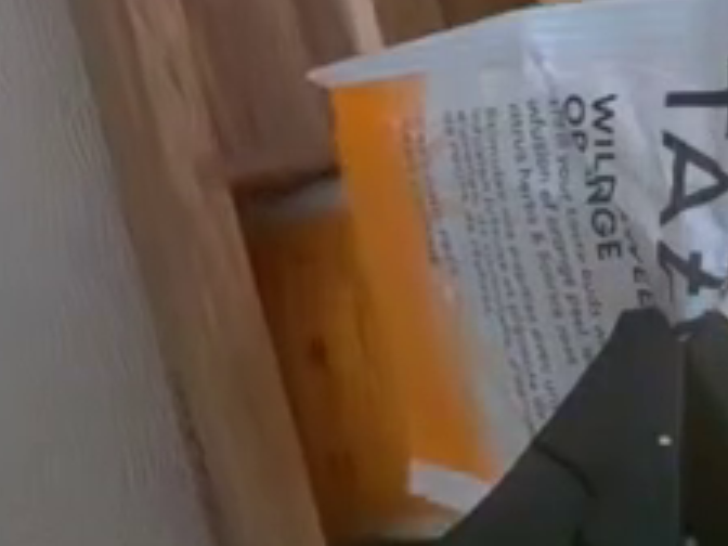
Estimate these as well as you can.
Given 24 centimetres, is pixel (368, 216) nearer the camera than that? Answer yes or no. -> Yes.
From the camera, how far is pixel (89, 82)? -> 21.0 centimetres.
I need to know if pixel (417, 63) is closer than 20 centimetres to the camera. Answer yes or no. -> Yes.
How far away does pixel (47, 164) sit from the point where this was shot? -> 20.7 centimetres.
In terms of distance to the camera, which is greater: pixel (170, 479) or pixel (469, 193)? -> Pixel (170, 479).
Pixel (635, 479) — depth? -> 6.8 centimetres.
